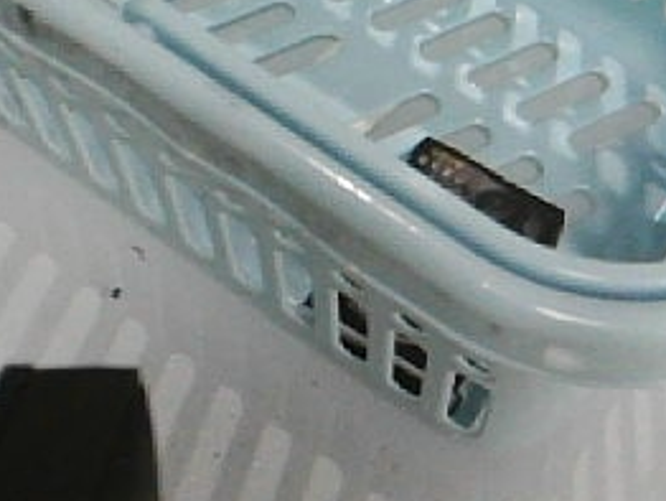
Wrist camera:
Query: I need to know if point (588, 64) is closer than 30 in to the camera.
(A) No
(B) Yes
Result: (B)
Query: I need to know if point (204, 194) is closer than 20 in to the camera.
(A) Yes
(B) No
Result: (A)
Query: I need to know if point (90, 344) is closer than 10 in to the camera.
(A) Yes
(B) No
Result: (B)
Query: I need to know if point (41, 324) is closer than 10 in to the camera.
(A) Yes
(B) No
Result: (B)
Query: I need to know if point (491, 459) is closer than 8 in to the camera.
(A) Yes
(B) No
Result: (B)
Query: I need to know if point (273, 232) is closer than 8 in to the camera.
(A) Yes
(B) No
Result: (B)
